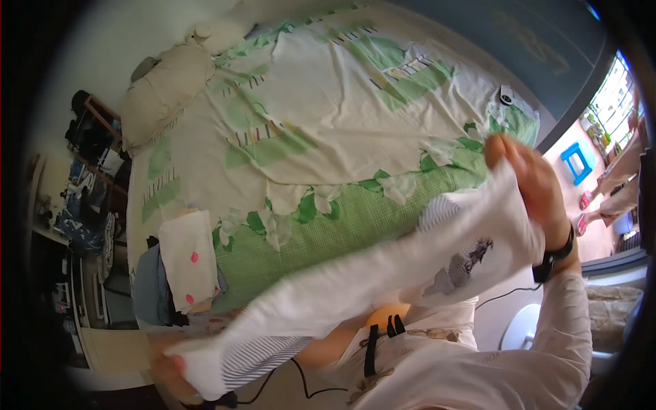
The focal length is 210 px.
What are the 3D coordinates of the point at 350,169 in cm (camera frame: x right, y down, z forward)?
(3.4, -7.4, 48.1)

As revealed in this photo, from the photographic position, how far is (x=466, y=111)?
1.496 feet

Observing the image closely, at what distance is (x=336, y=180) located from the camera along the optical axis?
1.589 feet

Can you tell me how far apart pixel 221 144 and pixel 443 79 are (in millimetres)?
747

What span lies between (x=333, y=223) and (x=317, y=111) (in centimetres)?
33.5

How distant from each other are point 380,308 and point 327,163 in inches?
24.08

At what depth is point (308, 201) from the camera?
0.48 metres

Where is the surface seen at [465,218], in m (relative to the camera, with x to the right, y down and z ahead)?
(0.068, 0.009, 0.094)

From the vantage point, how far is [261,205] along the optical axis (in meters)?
0.52

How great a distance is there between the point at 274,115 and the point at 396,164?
410 mm

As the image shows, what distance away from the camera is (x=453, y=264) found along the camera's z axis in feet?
0.96

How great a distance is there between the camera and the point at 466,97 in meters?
0.47

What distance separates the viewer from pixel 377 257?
0.10 metres

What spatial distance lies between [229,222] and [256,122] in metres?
0.33

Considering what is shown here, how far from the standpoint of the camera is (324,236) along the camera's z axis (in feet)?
1.49

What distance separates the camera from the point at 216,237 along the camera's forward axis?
0.51 meters

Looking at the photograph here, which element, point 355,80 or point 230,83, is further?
point 230,83

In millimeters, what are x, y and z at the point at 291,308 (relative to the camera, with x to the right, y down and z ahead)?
(-28, 68, 120)

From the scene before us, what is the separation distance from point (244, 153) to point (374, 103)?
40.6cm
